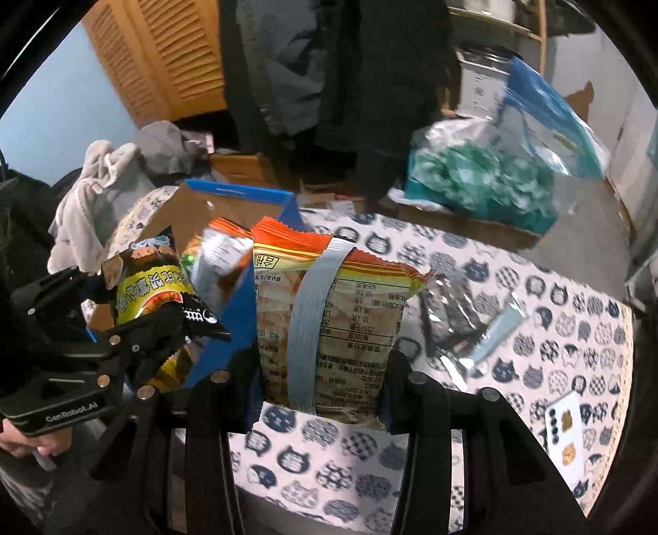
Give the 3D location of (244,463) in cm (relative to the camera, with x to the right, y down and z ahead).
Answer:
(-8.9, 23.5, 22.7)

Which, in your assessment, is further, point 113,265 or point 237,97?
point 237,97

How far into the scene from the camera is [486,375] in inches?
9.78

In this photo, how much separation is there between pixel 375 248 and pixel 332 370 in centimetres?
28.4

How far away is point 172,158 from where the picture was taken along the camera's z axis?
0.710 m

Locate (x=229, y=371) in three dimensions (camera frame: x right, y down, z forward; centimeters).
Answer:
(-3.2, 3.7, 8.2)

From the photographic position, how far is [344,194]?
81.1 cm

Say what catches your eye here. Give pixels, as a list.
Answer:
- tablecloth (555, 313)
- transparent dark packet (452, 321)

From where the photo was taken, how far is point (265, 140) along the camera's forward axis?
60.0cm

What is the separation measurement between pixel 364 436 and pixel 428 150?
1.712 ft

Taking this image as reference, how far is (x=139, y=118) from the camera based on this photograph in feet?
2.603

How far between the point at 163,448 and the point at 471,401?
0.096 metres

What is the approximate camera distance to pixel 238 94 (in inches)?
19.91

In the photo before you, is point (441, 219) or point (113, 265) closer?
point (113, 265)

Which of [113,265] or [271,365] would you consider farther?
[113,265]

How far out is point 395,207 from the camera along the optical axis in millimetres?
500

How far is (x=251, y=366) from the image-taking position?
0.278ft

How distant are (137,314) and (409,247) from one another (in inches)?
12.91
